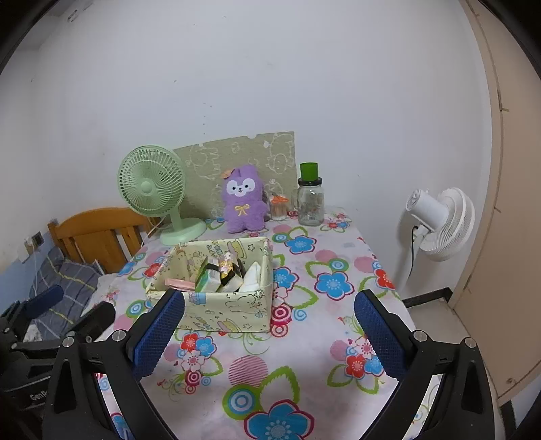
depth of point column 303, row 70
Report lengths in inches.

The camera is 20.9 in from point column 303, row 70.

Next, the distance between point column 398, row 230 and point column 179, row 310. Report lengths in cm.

Roughly 92.9 cm in a straight line.

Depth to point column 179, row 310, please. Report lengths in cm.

Somewhere near 9.9 cm.

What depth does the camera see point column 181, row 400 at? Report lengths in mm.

It's 205 mm away.

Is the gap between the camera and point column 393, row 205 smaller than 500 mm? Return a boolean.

False

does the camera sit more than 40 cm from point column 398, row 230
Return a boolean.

True

